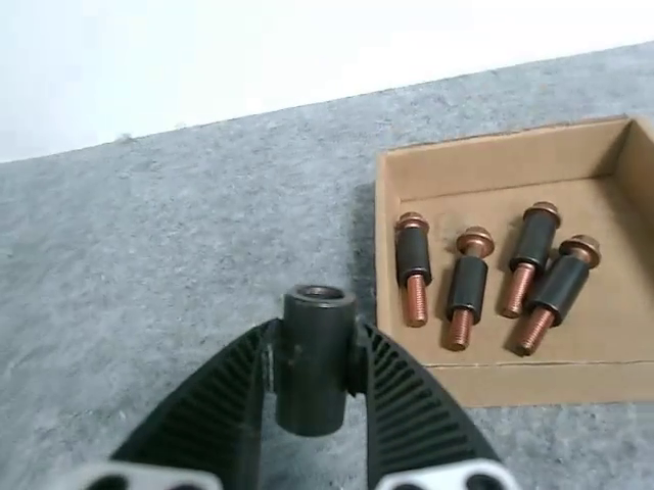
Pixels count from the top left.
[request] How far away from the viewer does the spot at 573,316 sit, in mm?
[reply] Maybe 222 millimetres.
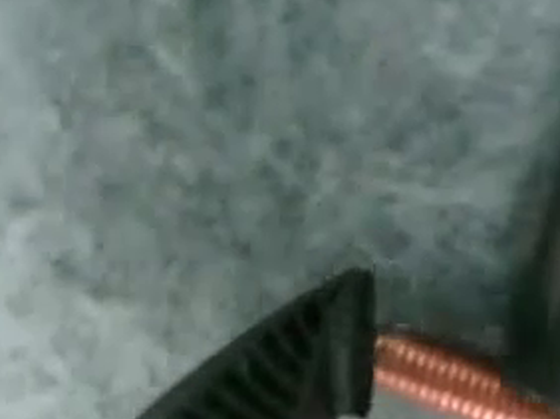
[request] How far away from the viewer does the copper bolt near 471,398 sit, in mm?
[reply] Maybe 116 millimetres.
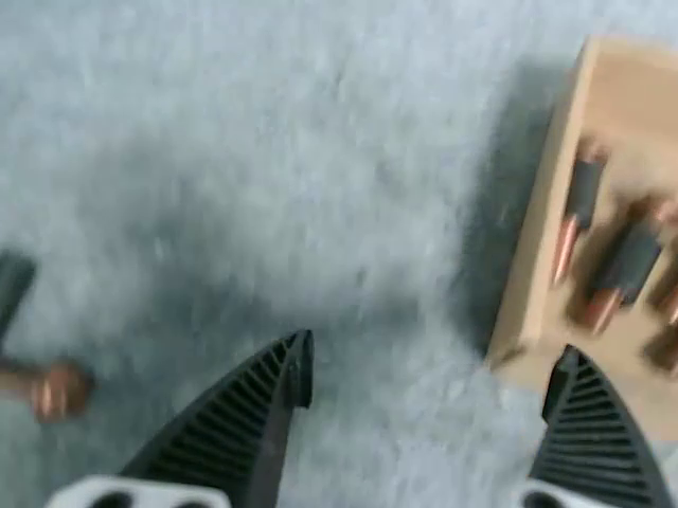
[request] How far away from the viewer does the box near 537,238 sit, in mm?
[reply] Maybe 165 millimetres.
